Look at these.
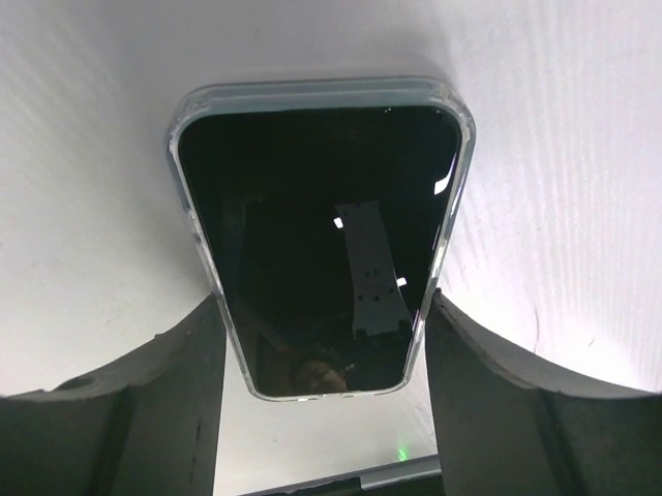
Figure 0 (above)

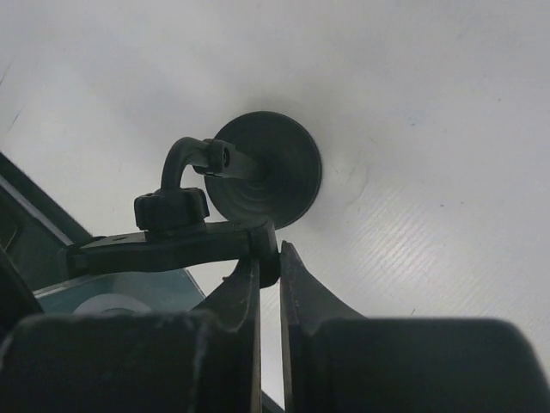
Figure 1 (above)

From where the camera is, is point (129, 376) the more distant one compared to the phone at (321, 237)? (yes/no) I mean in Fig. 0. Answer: no
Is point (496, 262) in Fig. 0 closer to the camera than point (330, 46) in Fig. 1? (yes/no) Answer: yes
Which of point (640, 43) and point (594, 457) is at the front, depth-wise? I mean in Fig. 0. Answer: point (594, 457)
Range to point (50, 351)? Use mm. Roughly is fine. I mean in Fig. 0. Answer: around 169 millimeters
